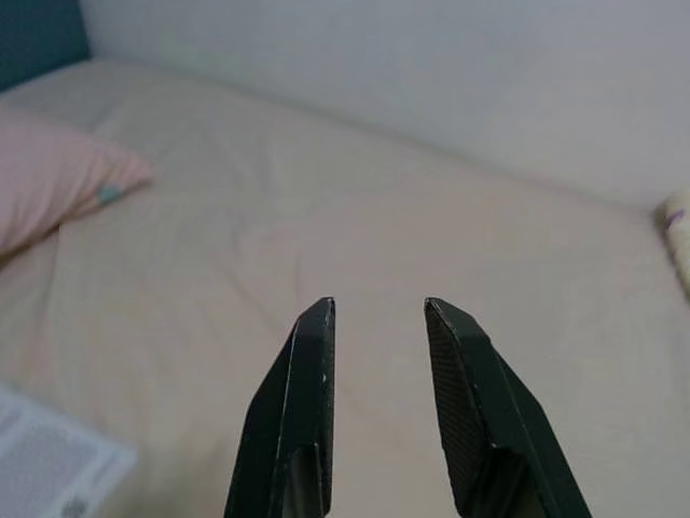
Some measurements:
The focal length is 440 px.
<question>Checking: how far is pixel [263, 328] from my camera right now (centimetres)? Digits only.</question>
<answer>51.2</answer>
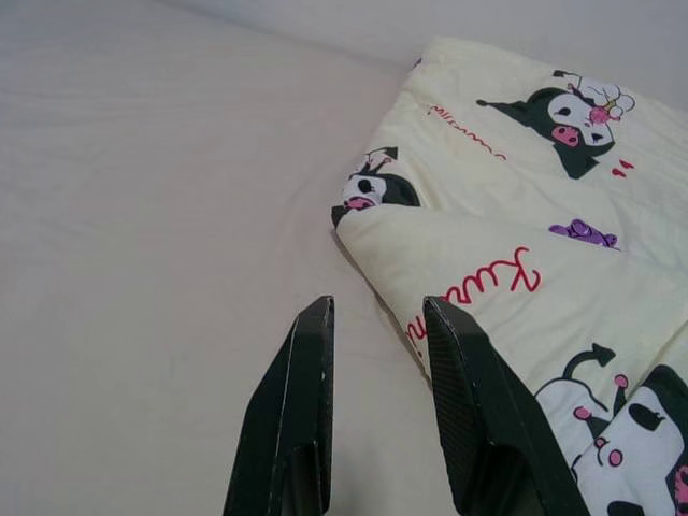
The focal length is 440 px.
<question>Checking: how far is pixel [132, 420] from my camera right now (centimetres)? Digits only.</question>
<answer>38.1</answer>
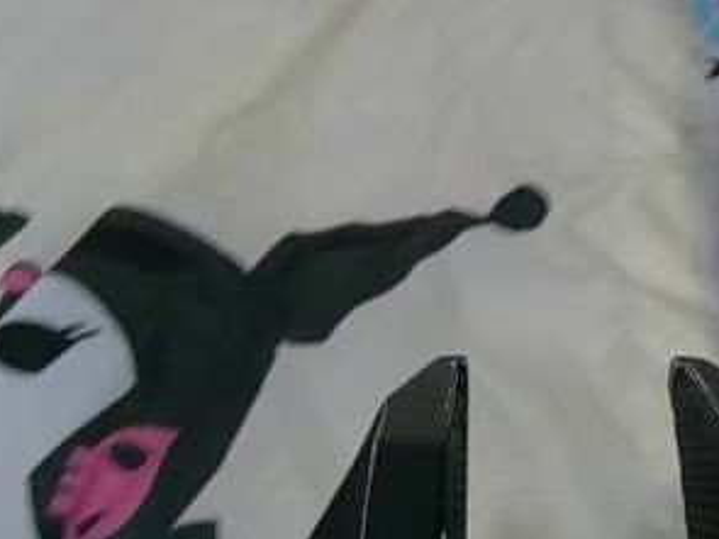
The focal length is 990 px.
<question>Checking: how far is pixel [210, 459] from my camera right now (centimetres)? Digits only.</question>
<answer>26.6</answer>
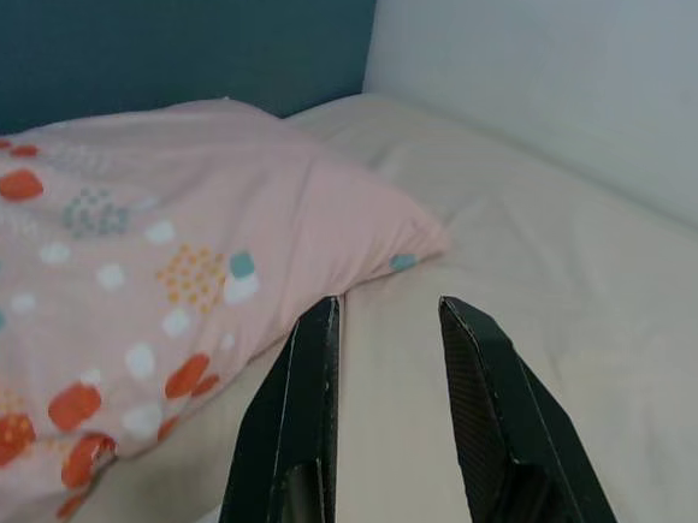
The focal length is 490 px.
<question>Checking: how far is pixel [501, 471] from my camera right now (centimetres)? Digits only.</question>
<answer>7.2</answer>
